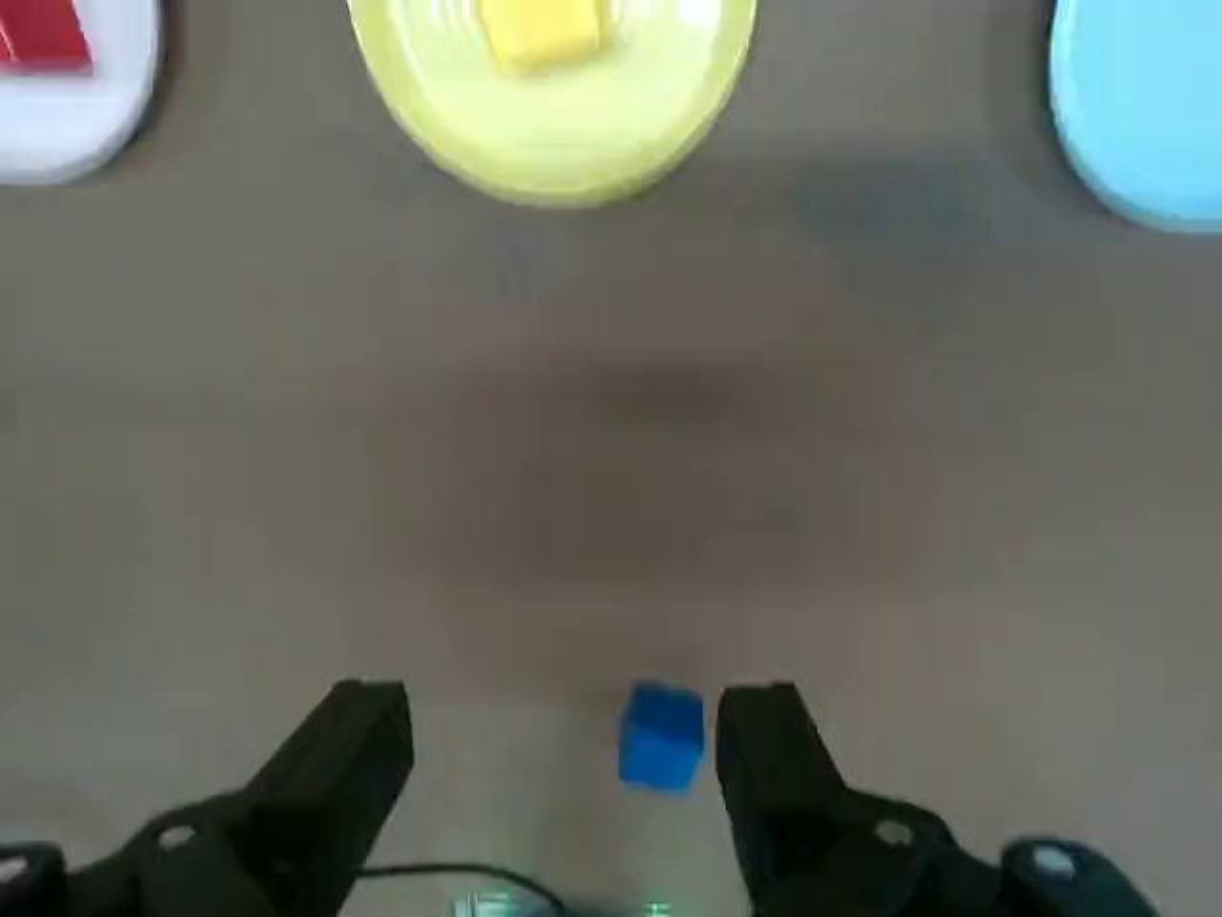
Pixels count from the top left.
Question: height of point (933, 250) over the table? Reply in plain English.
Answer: Relative to the table, the height of point (933, 250) is 0 millimetres.

